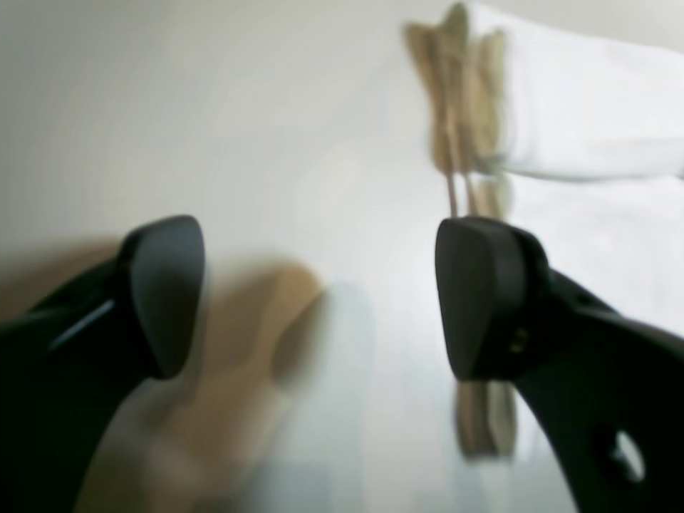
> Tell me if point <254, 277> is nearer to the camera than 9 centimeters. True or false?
false
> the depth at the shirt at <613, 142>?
I'd say 20.6 centimeters.
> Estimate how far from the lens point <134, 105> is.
About 14.8 centimeters from the camera.
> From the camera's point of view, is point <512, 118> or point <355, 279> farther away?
Point <512, 118> is deeper.
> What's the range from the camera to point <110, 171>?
Depth: 14.1 centimeters.
